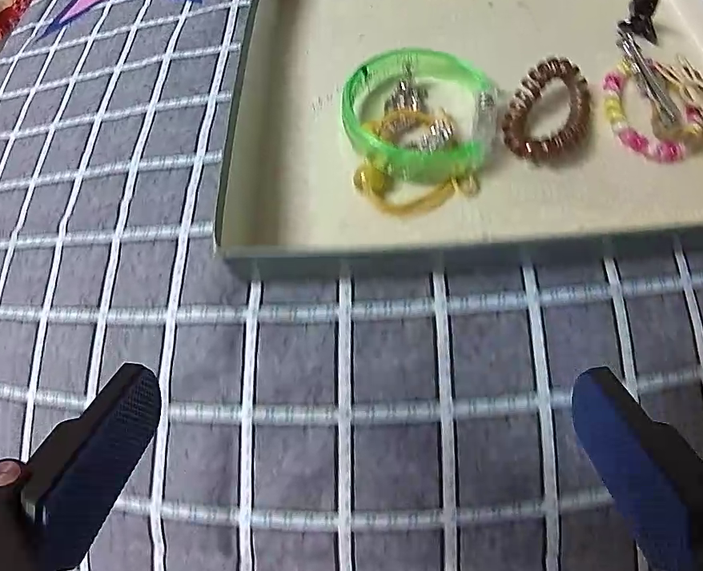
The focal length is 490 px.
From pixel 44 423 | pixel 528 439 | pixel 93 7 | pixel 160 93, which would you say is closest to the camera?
pixel 528 439

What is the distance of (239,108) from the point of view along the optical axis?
219 mm

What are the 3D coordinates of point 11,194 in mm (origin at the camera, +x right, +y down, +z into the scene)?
(-216, -50, 255)

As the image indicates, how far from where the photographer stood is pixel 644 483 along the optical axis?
73 mm

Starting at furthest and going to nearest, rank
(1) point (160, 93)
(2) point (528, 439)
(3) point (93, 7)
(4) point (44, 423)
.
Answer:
(3) point (93, 7), (1) point (160, 93), (4) point (44, 423), (2) point (528, 439)

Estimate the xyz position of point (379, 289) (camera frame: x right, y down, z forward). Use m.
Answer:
(0.012, 0.002, 0.208)

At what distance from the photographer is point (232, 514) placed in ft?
0.593

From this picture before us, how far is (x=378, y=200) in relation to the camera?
217 millimetres

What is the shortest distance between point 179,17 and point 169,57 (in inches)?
1.74

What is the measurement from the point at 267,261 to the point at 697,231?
0.588 feet

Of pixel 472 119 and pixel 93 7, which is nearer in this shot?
pixel 472 119

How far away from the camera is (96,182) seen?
0.248m

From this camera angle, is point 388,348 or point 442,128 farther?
point 442,128

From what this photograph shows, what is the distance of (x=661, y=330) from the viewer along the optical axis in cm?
18.6

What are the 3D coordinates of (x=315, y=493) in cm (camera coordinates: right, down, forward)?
(-1.4, 8.2, 18.1)

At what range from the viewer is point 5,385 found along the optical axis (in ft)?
0.688

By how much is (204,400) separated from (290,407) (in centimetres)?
3.7

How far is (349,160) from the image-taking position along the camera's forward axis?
0.230 meters

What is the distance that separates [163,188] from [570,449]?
22.7 centimetres

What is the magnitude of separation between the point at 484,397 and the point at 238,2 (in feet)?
0.946

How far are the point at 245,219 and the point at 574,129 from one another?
0.521 feet

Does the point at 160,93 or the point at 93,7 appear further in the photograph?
the point at 93,7

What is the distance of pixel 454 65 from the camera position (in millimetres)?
229
